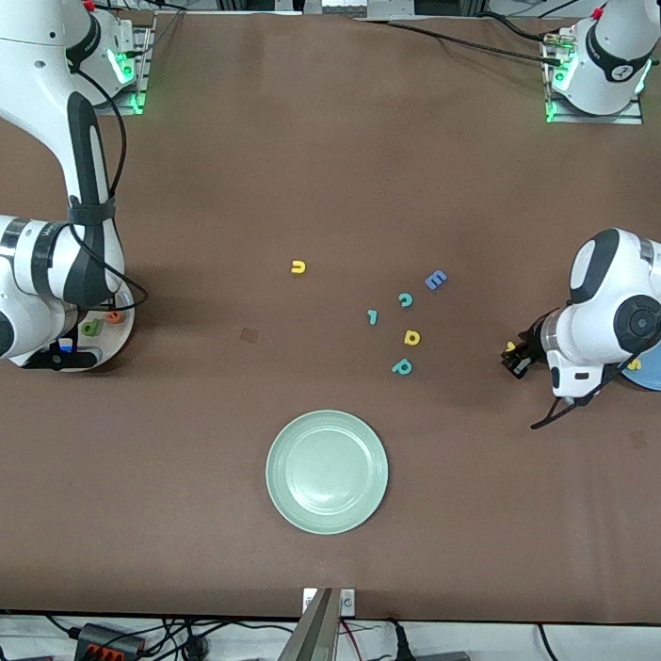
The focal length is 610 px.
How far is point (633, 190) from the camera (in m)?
1.201
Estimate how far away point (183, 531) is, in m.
0.998
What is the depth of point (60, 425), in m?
1.055
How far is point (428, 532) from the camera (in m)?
1.001
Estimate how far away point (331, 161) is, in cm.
122.3
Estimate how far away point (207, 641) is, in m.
0.952
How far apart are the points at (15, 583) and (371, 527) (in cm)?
57.1
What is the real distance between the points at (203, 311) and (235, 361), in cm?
11.2
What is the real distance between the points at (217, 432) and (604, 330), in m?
0.637
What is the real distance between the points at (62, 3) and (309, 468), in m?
0.901
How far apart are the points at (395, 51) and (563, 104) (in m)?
0.367
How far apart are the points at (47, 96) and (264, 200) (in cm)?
55.1
